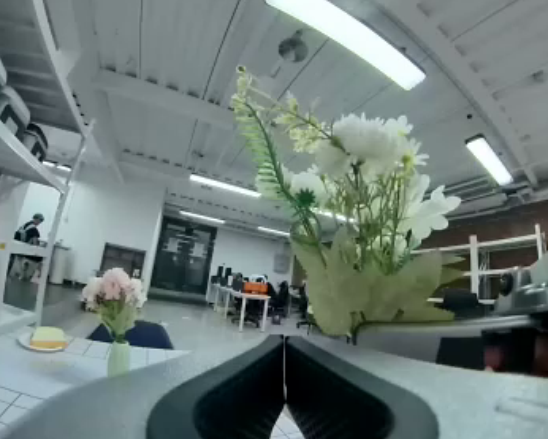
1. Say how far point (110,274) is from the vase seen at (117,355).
I'd say 20cm.
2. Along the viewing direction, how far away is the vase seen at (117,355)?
Around 47cm.
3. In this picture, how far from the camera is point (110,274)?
Roughly 51cm.
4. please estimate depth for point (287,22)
Around 152cm.
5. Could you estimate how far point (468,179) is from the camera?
I'd estimate 315cm.
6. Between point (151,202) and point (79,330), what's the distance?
approx 272cm
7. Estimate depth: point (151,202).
Roughly 463cm.
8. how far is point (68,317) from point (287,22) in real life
Straight line: 484cm.
